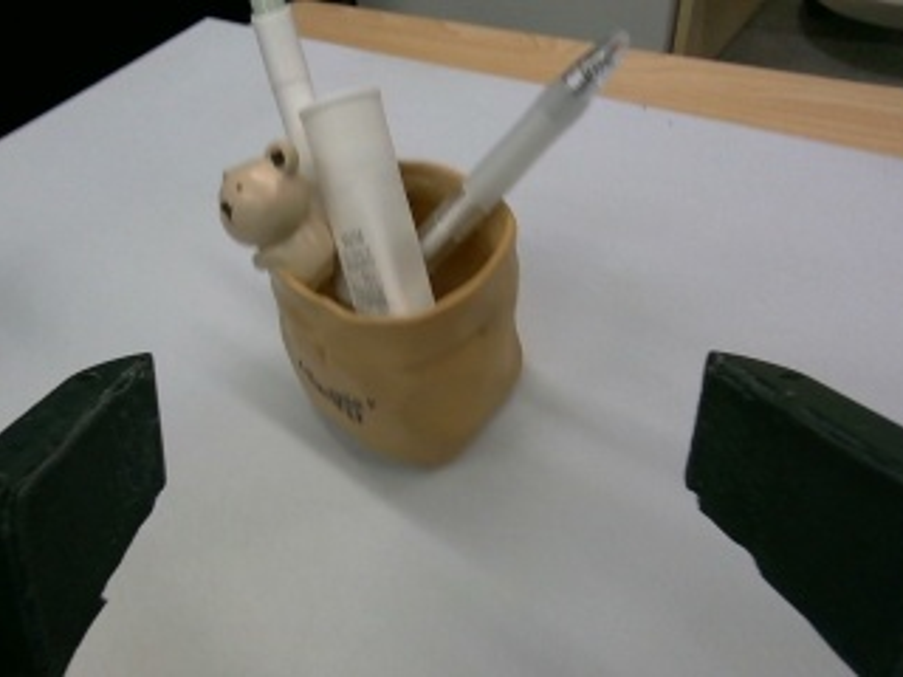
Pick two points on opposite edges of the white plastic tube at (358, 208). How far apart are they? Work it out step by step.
Physical span ≈ 2.2 cm
Opposite edges: (329, 216), (405, 196)
Span in the image = √((405 − 329)² + (216 − 196)²) = 79 px
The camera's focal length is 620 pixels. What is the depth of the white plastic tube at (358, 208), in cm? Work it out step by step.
Depth = focal length × physical span / span in the image = 620 × 2.2 / 79 = 17.3 cm
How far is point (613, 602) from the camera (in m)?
0.174
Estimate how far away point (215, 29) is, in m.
0.533
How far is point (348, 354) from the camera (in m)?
0.173
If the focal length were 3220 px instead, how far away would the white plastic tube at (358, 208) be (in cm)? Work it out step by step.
Depth = focal length × physical span / span in the image = 3220 × 2.2 / 79 = 89.7 cm
